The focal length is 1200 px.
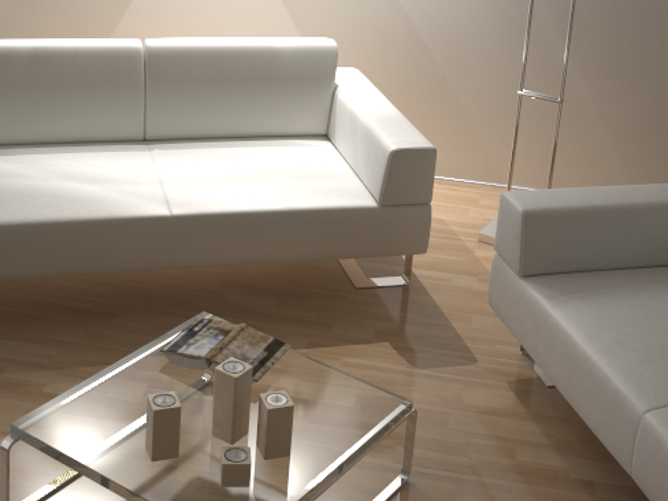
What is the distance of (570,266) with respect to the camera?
3.65 meters

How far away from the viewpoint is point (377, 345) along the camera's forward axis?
156 inches

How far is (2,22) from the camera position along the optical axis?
207 inches

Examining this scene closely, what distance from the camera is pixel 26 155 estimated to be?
4.10 meters

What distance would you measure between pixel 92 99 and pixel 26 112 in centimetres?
23

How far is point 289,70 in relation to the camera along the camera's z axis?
4401mm

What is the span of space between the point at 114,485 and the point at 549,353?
128cm

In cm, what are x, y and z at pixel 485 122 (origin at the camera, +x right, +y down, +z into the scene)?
(65, -54, 513)

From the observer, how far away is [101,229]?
3763 millimetres

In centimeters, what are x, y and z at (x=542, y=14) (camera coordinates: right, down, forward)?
(87, -97, 489)

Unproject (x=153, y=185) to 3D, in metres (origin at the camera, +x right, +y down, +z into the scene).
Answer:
(-0.59, -0.21, 3.97)

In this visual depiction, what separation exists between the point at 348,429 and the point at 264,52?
5.71 feet

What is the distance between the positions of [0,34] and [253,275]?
6.13 ft

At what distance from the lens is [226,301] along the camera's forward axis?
13.6 feet

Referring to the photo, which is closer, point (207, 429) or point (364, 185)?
point (207, 429)

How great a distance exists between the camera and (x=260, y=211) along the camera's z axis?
3.90m

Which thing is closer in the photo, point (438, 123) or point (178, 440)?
point (178, 440)

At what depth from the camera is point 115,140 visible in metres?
4.29

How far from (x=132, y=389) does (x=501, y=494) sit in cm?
101

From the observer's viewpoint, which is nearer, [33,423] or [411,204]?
[33,423]

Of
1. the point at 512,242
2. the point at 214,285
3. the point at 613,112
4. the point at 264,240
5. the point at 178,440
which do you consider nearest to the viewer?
the point at 178,440

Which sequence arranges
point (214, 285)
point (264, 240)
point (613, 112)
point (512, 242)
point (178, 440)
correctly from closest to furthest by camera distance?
point (178, 440) < point (512, 242) < point (264, 240) < point (214, 285) < point (613, 112)

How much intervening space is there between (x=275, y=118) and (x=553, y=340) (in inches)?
58.2
